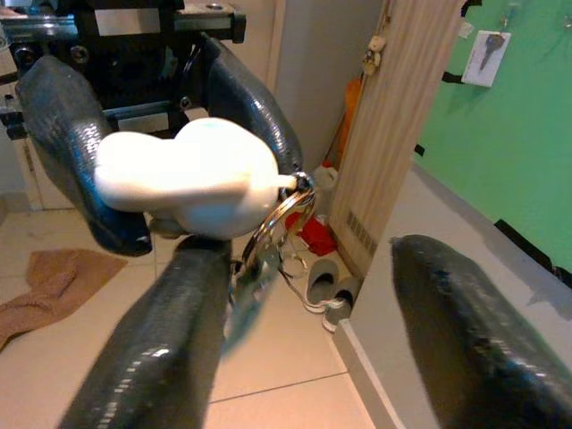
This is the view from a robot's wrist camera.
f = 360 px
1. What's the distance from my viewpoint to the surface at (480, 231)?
About 61.3 cm
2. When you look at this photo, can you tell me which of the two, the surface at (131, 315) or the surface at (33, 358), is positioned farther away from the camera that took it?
The surface at (33, 358)
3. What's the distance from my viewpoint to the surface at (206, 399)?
About 7.6 cm
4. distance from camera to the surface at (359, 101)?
About 117.4 cm
